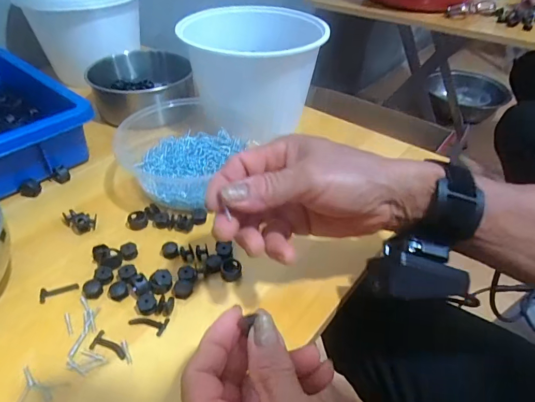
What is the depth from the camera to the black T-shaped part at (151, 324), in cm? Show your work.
Edge pixels: (128, 322), (168, 324)
Actual size across the line of sight ≈ 2.8 cm
Apparent size = √((168 − 128)² + (324 − 322)²) = 40 px
Focal length ≈ 390 px
Distance = focal length × actual size / apparent size = 390 × 2.8 / 40 = 27.3 cm
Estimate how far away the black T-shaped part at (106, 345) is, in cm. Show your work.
Edge pixels: (89, 345), (126, 357)
Actual size across the line of sight ≈ 2.6 cm
Apparent size = √((126 − 89)² + (357 − 345)²) = 39 px
Distance = focal length × actual size / apparent size = 390 × 2.6 / 39 = 26.0 cm
